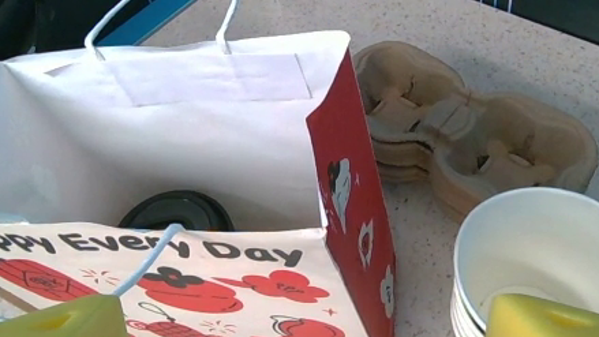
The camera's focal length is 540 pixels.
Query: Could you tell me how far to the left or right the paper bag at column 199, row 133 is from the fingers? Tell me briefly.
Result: Just about 6.6 cm to the left.
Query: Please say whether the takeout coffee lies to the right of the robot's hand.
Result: No.
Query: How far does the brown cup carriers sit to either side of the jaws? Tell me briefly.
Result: It comes to 14.3 cm to the right.
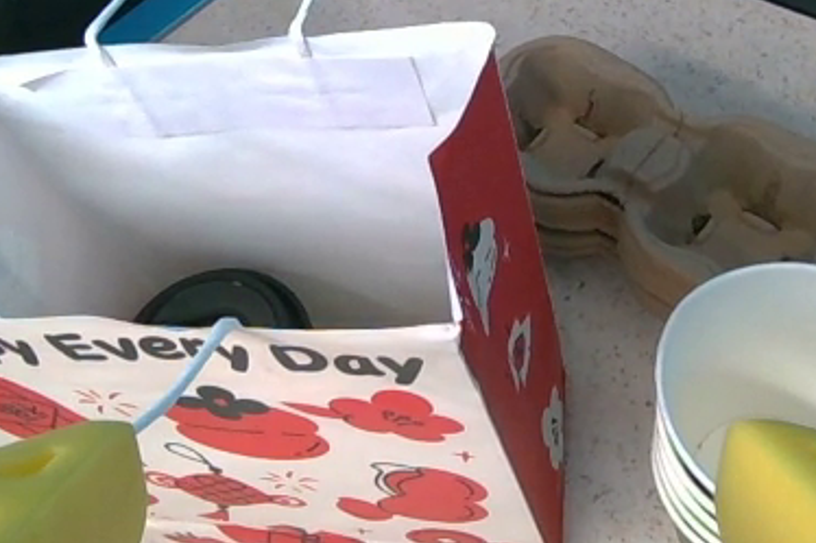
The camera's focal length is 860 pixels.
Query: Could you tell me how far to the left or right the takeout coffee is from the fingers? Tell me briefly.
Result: Just about 9.1 cm to the left.
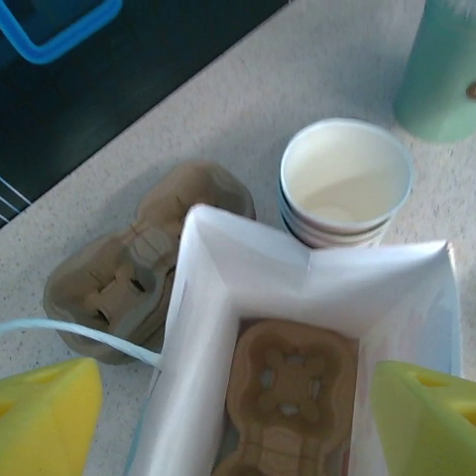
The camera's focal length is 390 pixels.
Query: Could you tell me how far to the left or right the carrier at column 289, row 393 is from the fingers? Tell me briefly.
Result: Just about 5.2 cm to the right.
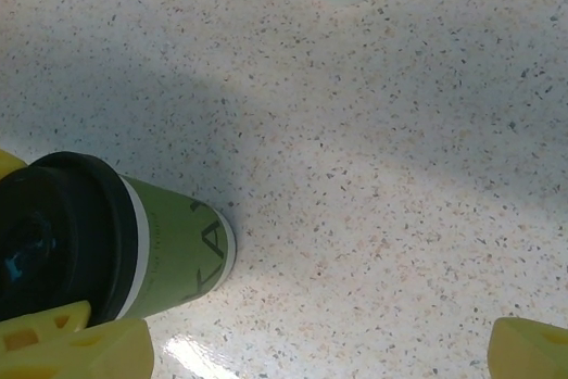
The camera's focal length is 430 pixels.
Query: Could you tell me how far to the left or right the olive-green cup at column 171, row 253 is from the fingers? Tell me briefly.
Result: Just about 6.9 cm to the left.
